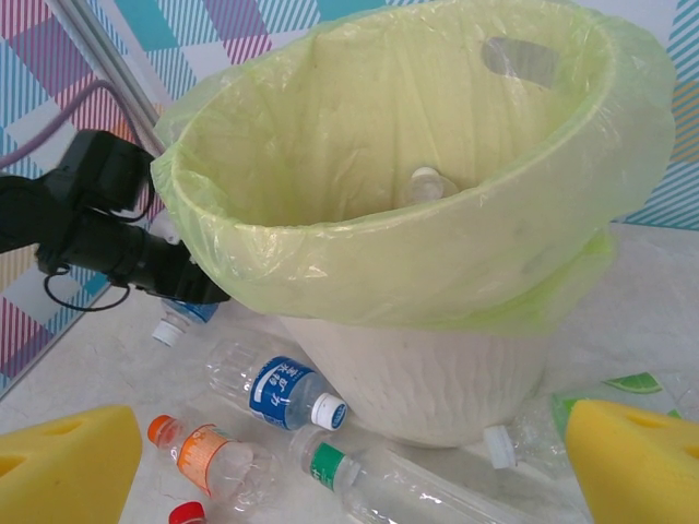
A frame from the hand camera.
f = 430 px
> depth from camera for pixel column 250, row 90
Pixel column 250, row 90 sits about 34cm away.
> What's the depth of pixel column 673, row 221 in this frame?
The depth is 49cm.
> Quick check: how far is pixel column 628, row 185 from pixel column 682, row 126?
Around 33cm, point to point.
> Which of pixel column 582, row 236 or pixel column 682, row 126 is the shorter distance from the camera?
Should be pixel column 582, row 236.
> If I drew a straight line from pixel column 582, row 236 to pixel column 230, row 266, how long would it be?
Straight line: 16cm.
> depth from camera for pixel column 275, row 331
Depth: 54cm.
